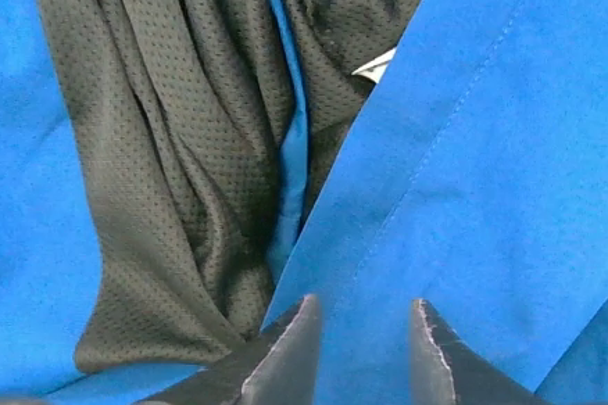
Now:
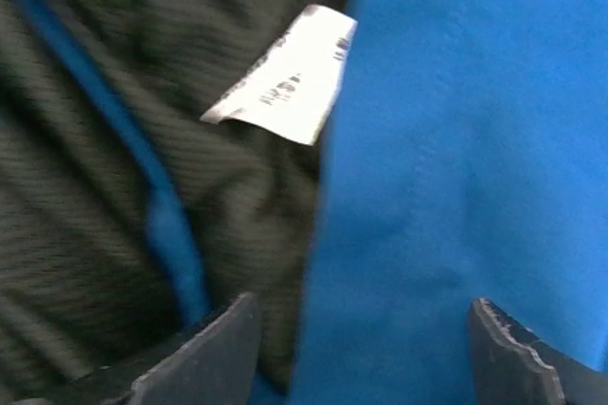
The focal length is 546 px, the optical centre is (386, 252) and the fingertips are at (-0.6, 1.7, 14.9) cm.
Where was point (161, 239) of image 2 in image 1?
[290, 153]
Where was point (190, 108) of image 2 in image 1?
[340, 64]
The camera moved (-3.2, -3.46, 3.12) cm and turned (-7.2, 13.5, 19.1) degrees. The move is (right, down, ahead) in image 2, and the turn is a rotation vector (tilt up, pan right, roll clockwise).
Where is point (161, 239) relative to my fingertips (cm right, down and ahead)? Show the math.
Same point in image 1: (290, 153)
Lens distortion: small
With the camera's turn undone = (290, 153) rotated by (7.2, -13.5, -19.1) degrees = (103, 134)
Parallax in y = 134 - 239 = -105 px
Pixels from centre = 134 - 252 = -118 px
Depth = (focal length × move down - pixels from centre × move ahead) / parallax = (546 × (-3.46) - (-118) × 3.12) / (-105) = (-1889.16 - (-368.16)) / (-105) = -1521 / (-105) = 14.5 cm
Right of the camera = (x - centre x) × depth / focal length = (161 - 386) × 14.5 / 546 = -6.0 cm
Down from the camera = (y - centre y) × depth / focal length = (239 - 252) × 14.5 / 546 = -0.3 cm
Offset = (right, down, depth) - fingertips = (-6.0, -0.3, 14.5) - (-0.6, 1.7, 14.9) = (-5.4, -2.0, -0.4) cm
Between the fingers? no
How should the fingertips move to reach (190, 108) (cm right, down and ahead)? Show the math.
Same point in image 1: (340, 64)
Lens distortion: small
With the camera's turn undone = (340, 64) rotated by (7.2, -13.5, -19.1) degrees = (121, 21)
Parallax in y = 21 - 108 = -87 px
Pixels from centre = 21 - 252 = -231 px
Depth = (focal length × move down - pixels from centre × move ahead) / parallax = (546 × (-3.46) - (-231) × 3.12) / (-87) = (-1889.16 - (-720.72)) / (-87) = -1168.44 / (-87) = 13.4 cm
Right of the camera = (x - centre x) × depth / focal length = (190 - 386) × 13.4 / 546 = -4.8 cm
Down from the camera = (y - centre y) × depth / focal length = (108 - 252) × 13.4 / 546 = -3.5 cm
Offset = (right, down, depth) - fingertips = (-4.8, -3.5, 13.4) - (-0.6, 1.7, 14.9) = (-4.2, -5.2, -1.5) cm
Between the fingers? no
